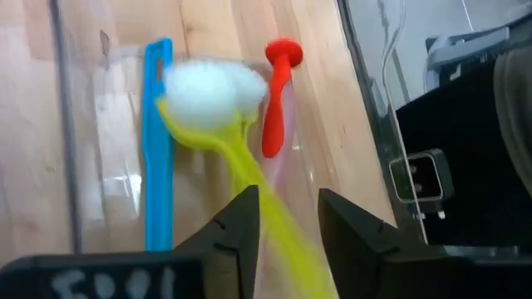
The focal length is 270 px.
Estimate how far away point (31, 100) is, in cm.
14.0
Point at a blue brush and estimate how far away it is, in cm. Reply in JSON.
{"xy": [158, 166], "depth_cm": 15.2}
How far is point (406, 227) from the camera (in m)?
0.278
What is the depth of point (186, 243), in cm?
6.4
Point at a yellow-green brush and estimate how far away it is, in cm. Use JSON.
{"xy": [208, 91], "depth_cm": 14.2}
